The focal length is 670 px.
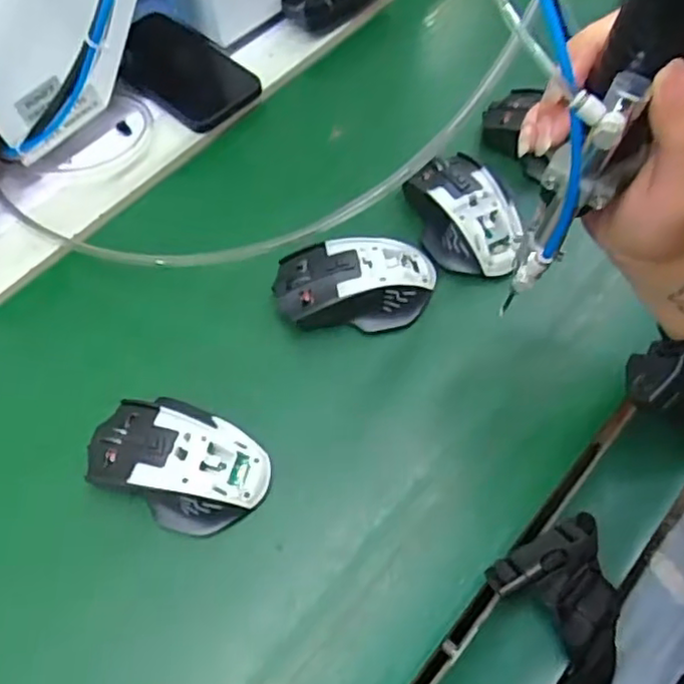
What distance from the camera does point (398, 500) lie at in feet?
1.42

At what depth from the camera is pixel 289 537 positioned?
42.1 centimetres

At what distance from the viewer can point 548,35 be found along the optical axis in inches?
14.78

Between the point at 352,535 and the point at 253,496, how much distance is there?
6.7 centimetres

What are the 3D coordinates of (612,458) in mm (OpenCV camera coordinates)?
(176, 76, 435)

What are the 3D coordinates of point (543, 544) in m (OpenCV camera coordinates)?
(0.114, 0.115, 0.378)

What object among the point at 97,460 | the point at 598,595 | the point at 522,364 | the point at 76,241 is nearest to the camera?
the point at 598,595

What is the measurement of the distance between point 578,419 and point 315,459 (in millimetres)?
181

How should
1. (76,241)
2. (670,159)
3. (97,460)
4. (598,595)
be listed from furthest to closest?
(76,241)
(97,460)
(598,595)
(670,159)

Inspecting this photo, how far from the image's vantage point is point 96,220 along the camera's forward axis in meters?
0.54

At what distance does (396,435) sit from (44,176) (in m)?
0.36

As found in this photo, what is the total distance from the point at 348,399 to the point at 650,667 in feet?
0.97

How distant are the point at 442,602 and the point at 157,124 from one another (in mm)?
455

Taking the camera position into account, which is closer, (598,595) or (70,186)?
(598,595)

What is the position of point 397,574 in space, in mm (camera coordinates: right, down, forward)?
(34, 143, 412)

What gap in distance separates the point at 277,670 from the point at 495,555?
0.15 metres

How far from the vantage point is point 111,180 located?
1.859ft

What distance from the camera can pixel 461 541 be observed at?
425 millimetres

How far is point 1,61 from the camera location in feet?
1.57

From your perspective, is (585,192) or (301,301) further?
(301,301)

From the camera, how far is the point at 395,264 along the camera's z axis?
48.9cm

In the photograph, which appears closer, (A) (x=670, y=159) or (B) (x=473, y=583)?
(A) (x=670, y=159)

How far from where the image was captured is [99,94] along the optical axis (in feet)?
1.82
